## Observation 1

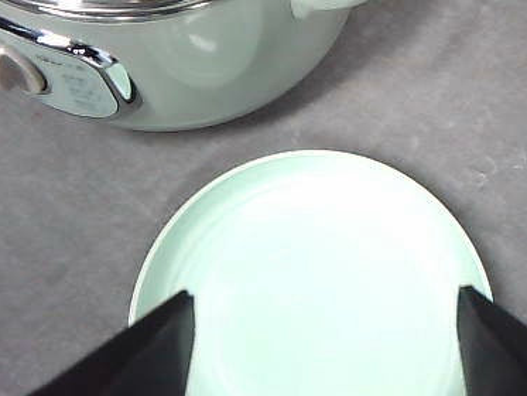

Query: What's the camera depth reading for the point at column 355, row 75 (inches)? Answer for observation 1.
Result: 17.1
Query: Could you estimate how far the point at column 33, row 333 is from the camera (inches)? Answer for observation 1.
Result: 15.4
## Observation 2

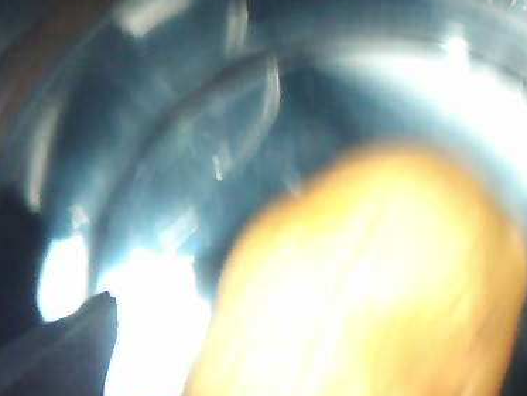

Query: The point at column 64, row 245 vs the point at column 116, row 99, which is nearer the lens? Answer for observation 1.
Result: point at column 116, row 99
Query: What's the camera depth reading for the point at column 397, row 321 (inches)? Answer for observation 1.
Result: 14.7
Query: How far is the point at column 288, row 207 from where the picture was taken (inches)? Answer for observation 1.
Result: 15.7
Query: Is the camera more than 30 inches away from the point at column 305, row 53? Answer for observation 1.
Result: no
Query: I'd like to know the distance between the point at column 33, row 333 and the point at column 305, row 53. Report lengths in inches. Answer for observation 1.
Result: 8.9
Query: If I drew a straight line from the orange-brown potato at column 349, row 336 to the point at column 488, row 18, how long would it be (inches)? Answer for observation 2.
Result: 3.6
